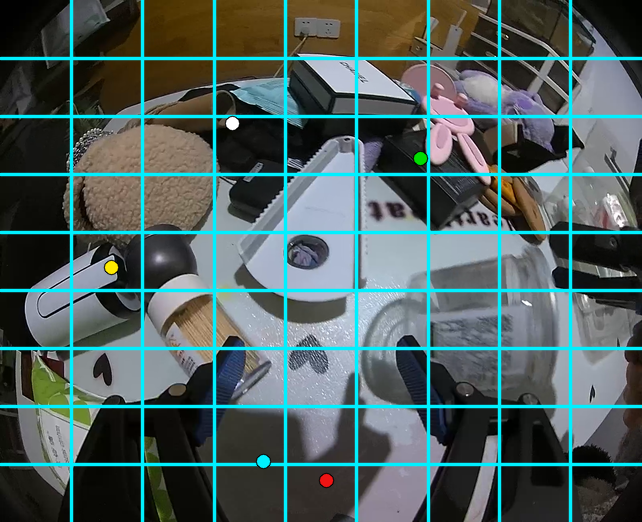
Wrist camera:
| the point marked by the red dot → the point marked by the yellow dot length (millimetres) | 211 |
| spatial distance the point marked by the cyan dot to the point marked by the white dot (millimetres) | 314 |
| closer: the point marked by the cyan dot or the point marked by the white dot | point marked by the cyan dot |
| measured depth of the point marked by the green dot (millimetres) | 204 |
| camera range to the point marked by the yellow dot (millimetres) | 120 |
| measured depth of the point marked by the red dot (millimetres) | 133 |
